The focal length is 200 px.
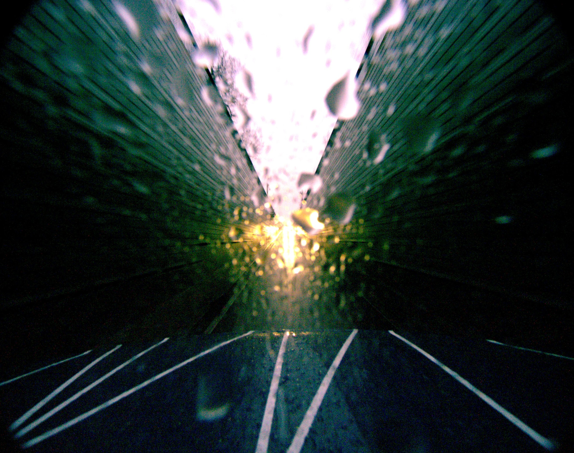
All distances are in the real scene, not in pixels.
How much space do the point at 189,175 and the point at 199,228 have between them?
1.47m

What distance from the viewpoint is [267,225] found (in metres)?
24.7

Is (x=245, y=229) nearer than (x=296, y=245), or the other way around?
(x=245, y=229)

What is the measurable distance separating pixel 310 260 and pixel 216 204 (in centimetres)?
463

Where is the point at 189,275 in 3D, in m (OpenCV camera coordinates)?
(-2.52, 1.20, 5.16)

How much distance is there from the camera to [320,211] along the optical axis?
14.4m

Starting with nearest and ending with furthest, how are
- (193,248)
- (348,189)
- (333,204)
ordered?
(193,248) < (348,189) < (333,204)

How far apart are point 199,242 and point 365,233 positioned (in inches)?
191

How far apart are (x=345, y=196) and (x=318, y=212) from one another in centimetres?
724

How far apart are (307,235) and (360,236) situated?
18.7 meters

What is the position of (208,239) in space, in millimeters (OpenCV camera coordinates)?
(-2536, 337, 6421)

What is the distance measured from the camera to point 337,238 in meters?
9.43

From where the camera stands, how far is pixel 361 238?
6.36 meters

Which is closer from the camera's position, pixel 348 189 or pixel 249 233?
pixel 348 189

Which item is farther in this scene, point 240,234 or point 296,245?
point 296,245

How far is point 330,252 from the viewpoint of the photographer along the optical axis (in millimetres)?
11137

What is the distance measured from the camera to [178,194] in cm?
468

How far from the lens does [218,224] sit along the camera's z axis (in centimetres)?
746

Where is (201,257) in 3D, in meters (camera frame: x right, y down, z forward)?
(-2.51, 0.82, 5.81)

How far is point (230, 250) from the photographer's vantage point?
8775mm

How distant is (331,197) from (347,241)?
11.5ft

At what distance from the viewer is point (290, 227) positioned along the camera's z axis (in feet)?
170

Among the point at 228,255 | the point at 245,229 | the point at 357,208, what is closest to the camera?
the point at 357,208
